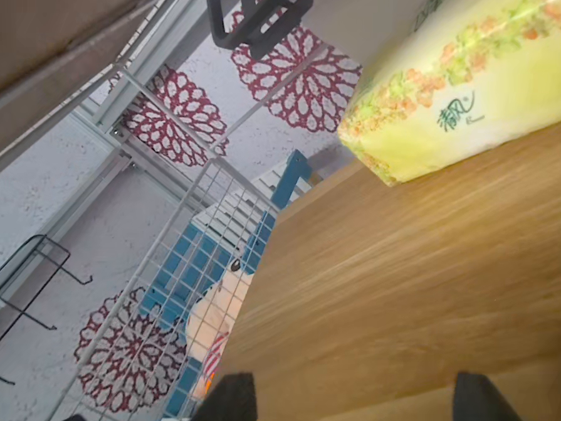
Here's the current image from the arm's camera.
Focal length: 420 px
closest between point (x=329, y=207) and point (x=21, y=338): Point (x=329, y=207)
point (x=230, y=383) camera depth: 96 mm
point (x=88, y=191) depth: 741 mm
